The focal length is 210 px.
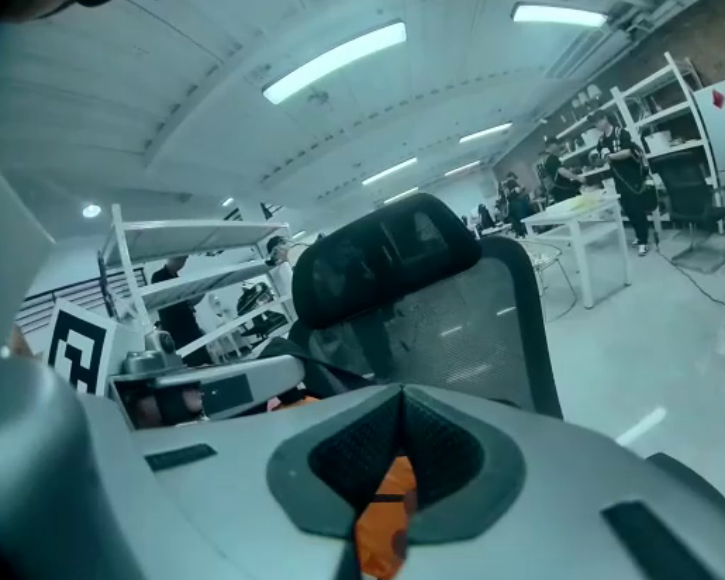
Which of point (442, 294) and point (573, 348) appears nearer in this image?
point (442, 294)

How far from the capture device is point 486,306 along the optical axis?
365 mm

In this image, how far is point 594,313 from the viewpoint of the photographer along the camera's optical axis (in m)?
1.05

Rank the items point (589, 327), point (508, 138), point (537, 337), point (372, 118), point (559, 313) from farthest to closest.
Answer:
point (508, 138)
point (372, 118)
point (559, 313)
point (589, 327)
point (537, 337)

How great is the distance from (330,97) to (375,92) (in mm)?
592

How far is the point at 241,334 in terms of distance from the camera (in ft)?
13.63

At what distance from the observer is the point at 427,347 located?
40.5cm

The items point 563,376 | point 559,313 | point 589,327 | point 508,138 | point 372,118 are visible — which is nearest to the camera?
point 563,376

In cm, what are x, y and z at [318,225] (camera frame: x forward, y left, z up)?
(491.8, 105.3, 149.9)

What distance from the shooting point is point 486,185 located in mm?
4196

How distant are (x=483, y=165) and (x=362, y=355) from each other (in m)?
5.58

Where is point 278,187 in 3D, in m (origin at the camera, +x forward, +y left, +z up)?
(3.476, 1.530, 1.764)

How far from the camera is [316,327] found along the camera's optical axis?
1.369 ft

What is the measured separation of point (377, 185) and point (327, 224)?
1.48 meters

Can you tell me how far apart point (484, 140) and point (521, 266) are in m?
5.34

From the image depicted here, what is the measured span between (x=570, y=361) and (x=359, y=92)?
3.36 metres

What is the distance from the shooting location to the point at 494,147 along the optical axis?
372.9 centimetres

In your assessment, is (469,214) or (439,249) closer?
(439,249)

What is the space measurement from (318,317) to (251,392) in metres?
0.29

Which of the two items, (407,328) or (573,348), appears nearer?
(407,328)

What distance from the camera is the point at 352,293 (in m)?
0.42

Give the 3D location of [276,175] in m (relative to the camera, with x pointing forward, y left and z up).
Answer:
(3.211, 1.472, 1.864)

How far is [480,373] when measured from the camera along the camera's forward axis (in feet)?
1.19
